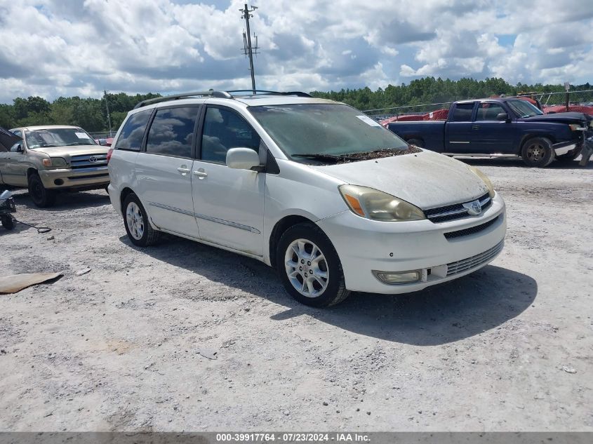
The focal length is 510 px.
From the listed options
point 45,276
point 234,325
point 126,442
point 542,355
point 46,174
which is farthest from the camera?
point 46,174

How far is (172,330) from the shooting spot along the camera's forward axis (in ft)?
13.9

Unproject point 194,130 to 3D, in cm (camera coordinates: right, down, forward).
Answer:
(-111, -99, 559)

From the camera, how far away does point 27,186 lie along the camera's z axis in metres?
11.7

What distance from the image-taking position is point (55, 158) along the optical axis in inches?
424

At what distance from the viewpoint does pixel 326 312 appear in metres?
4.36

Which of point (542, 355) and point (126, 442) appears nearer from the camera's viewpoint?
point (126, 442)

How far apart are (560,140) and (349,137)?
9.28 meters

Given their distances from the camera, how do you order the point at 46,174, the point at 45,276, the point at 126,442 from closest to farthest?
the point at 126,442 < the point at 45,276 < the point at 46,174

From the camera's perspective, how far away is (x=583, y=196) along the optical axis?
8617 mm

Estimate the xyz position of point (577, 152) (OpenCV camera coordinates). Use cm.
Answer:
(672, -166, 1233)

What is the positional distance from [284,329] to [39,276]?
11.0 ft

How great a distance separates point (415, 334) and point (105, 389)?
2226 mm

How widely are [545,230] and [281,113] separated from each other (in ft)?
12.6

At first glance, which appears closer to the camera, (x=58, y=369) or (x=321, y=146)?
(x=58, y=369)

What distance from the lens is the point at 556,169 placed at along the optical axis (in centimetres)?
1227

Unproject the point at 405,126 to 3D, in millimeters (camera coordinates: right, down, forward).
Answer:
(3114, -2732, 14734)

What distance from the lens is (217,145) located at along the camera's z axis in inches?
208

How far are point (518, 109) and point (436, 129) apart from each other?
2.11 m

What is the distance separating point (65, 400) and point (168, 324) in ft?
3.91

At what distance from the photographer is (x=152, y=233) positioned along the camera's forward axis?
662 cm

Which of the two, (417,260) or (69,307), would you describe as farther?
(69,307)

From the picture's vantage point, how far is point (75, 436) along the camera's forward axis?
9.56 ft
